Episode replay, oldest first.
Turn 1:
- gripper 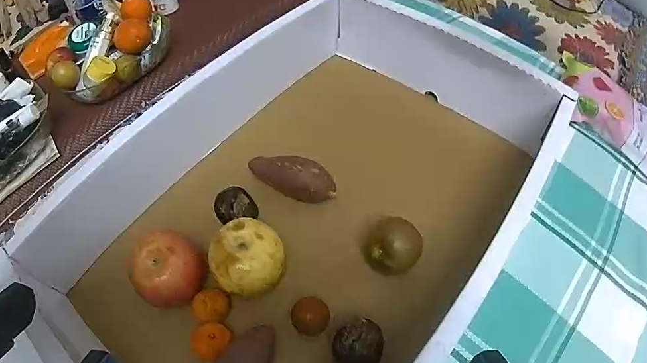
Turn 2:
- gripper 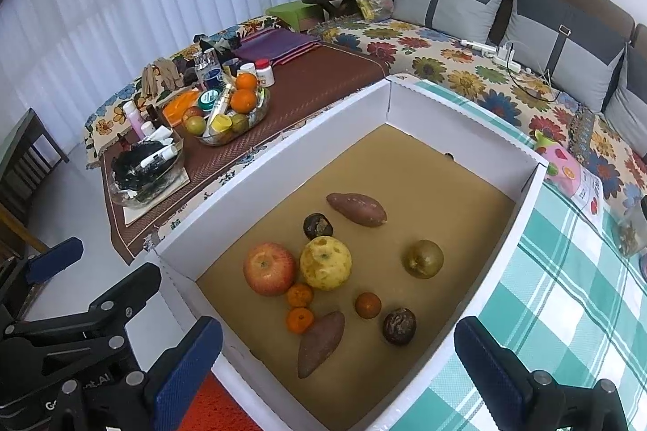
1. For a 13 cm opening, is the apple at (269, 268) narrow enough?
Yep
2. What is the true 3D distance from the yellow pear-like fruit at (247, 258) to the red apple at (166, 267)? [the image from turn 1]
~6.7 cm
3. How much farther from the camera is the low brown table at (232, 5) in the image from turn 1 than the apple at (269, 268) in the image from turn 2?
44.1 cm
